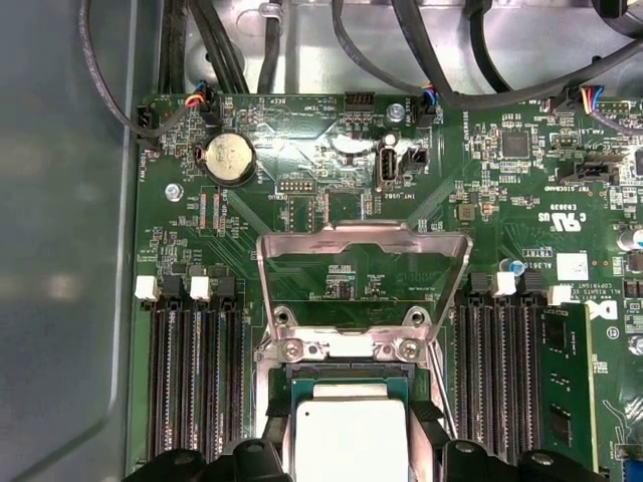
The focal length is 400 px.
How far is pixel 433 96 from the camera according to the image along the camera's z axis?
0.15 meters

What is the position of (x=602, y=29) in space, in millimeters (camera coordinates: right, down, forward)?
(137, -105, 191)

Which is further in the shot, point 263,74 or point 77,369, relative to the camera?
point 263,74

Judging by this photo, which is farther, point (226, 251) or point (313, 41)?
point (313, 41)

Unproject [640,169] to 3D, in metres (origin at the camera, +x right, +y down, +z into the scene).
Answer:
(0.139, -0.034, 0.170)

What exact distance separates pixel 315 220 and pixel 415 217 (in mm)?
42

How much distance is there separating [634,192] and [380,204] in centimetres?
11.0

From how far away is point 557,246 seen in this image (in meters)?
0.17

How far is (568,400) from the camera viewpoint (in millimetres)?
140

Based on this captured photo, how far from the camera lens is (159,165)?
16.9 cm

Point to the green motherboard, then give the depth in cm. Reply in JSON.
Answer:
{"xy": [302, 142], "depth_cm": 17.1}

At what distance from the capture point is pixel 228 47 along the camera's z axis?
185 millimetres

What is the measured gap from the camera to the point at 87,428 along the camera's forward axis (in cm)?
13.8

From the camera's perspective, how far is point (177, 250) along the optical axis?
16.6 cm

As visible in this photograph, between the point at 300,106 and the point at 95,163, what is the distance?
0.276ft

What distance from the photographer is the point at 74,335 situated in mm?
131

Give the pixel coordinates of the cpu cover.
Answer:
(291, 245)

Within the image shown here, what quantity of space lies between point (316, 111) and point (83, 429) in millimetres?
150
